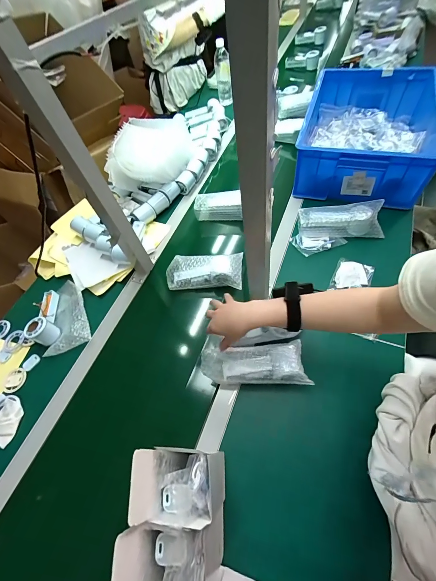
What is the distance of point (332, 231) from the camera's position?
27.18 inches

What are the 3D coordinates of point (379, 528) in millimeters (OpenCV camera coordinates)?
(261, 384, 426)

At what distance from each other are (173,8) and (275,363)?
831 millimetres

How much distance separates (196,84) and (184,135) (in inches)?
18.94

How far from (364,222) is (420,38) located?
978 millimetres

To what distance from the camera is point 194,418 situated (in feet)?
2.492

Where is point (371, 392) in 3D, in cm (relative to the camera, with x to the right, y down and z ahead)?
(29.8, 19.8, 51.3)

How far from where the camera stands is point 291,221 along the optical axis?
84.7cm

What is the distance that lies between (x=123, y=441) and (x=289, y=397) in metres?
0.456

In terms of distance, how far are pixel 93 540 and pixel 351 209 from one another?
96.1 centimetres

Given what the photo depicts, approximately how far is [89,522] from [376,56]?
180.0 centimetres

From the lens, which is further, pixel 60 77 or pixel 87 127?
pixel 87 127

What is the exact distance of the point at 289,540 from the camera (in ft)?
1.425

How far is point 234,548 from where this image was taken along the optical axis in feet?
1.399

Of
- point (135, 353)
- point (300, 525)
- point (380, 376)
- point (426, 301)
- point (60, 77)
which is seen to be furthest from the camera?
point (135, 353)

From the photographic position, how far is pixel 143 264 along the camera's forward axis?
0.725 meters

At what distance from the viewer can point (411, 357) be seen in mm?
526

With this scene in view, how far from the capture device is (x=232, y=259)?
26.37 inches

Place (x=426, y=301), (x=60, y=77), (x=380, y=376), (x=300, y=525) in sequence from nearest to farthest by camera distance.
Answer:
(x=426, y=301), (x=60, y=77), (x=300, y=525), (x=380, y=376)

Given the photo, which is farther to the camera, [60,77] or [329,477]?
[329,477]

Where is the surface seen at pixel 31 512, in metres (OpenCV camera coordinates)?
(-0.378, 0.450, 0.536)

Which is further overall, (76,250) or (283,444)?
(76,250)

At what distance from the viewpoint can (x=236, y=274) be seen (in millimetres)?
657
